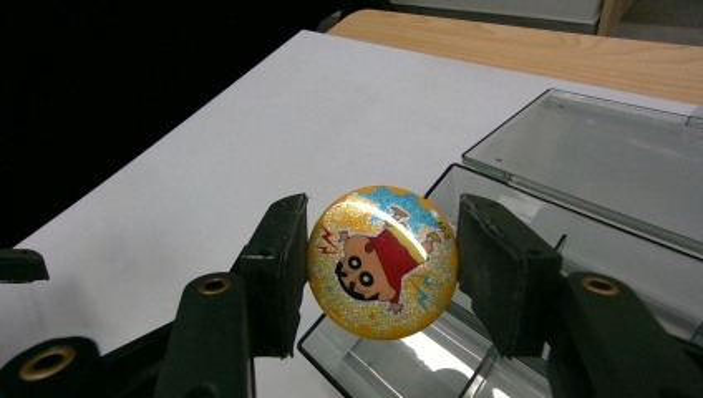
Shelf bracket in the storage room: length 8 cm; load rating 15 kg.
Would you say the round glittery badge near (x=382, y=262) is behind the point at (x=519, y=380), depth-wise, from the camera's view? Answer in JSON. -> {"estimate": false}
What's the distance from my viewpoint to the point at (x=607, y=83) (inches)? Answer in JSON. -> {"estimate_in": 11.2}
Compare the point at (x=166, y=274) with the point at (x=552, y=234): which one is closer to the camera? Answer in JSON. -> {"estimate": "point at (x=552, y=234)"}
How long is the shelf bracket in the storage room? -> 8 cm
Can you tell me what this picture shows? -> A black two-jawed gripper holds a round, glittery cartoon badge above a white surface, with an open clear plastic case beside it.
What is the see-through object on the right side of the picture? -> An open clear plastic case
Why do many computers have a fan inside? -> The fan moves air through the computer to keep its parts from overheating.
